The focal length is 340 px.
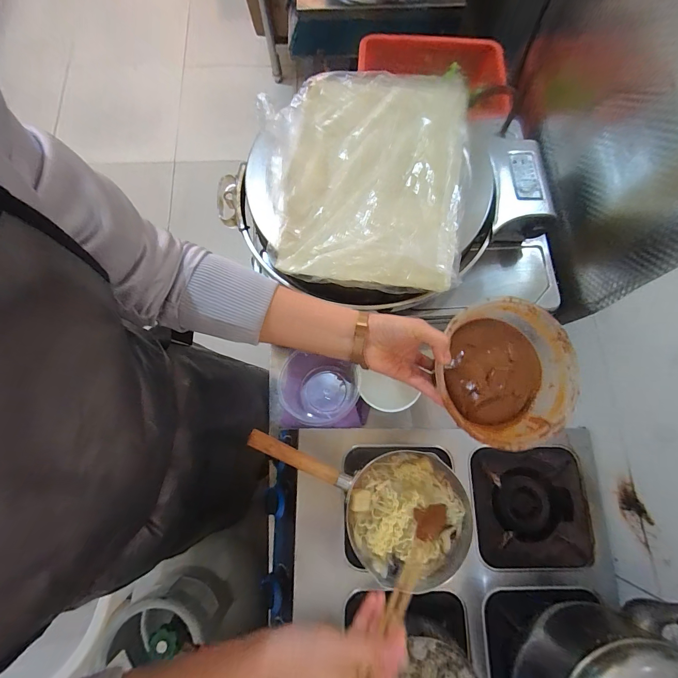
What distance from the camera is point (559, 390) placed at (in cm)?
38.9

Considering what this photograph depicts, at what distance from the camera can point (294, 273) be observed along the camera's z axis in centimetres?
51.2

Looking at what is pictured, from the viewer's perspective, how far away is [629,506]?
1.690 feet

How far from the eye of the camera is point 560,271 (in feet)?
2.088

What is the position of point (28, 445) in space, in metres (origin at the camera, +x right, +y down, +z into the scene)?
(-0.167, 0.057, 0.181)

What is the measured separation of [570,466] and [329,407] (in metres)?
0.441

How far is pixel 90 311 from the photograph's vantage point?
21.7cm

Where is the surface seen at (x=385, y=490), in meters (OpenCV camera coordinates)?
(0.071, 0.230, 0.512)

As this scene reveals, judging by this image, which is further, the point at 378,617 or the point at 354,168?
the point at 354,168

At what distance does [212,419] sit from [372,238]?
34.7 cm

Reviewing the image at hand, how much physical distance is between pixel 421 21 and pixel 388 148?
0.701 m

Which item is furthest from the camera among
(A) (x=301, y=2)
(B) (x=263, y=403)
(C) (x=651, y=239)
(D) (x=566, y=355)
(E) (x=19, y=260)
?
(A) (x=301, y=2)

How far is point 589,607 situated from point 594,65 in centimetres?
111.1

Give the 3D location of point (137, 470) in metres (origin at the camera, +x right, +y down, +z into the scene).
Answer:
(-0.157, 0.102, 0.263)

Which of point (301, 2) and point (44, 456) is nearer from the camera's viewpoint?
point (44, 456)

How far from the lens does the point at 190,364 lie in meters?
0.488

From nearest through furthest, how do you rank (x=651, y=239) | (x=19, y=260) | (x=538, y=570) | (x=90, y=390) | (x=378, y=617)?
1. (x=19, y=260)
2. (x=90, y=390)
3. (x=378, y=617)
4. (x=651, y=239)
5. (x=538, y=570)

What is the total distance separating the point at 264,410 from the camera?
71.1 cm

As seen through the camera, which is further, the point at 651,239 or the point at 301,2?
the point at 301,2

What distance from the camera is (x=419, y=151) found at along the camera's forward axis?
0.554m

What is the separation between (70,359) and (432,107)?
626 mm

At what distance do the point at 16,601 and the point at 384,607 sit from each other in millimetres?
306

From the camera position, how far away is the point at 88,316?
0.214 m
